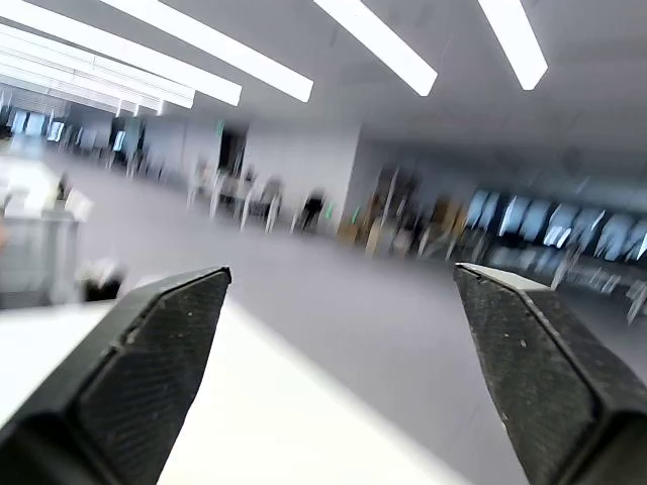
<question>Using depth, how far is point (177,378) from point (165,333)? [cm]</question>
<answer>1.2 cm.</answer>
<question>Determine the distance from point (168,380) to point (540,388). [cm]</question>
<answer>7.7 cm.</answer>
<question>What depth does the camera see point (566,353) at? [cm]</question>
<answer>5.5 cm.</answer>
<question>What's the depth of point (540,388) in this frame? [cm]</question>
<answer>6.1 cm.</answer>
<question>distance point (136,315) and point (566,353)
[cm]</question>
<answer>8.2 cm.</answer>
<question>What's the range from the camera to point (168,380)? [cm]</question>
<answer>6.6 cm.</answer>
